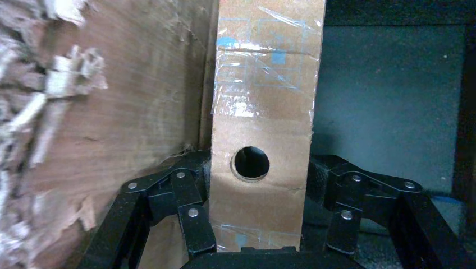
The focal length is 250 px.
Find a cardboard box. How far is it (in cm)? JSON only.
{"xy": [270, 30], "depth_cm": 12.3}
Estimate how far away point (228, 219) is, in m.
0.135
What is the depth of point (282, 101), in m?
0.125
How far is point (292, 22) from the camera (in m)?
0.121
